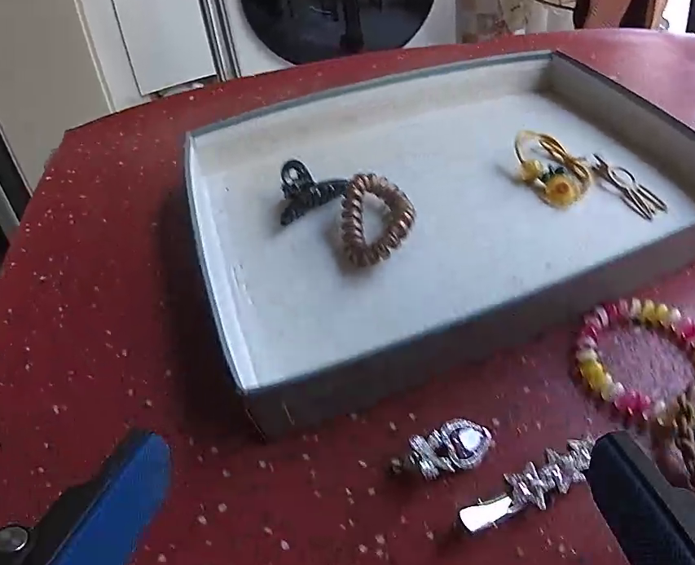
Compared with pixel x=624, y=300, is pixel x=275, y=269 closer to the camera?
Answer:
No.
Please report the distance between the lens and pixel x=192, y=21.
Answer:
108cm.
From pixel x=536, y=355, how far is pixel x=275, y=269?
Answer:
13cm.
Find the depth of pixel x=536, y=355.
Answer:
20cm.
Please determine how far apart pixel x=657, y=133 and pixel x=624, y=300 are.
Answer:
15cm.
Depth to pixel x=473, y=516, please.
Answer:
15cm.
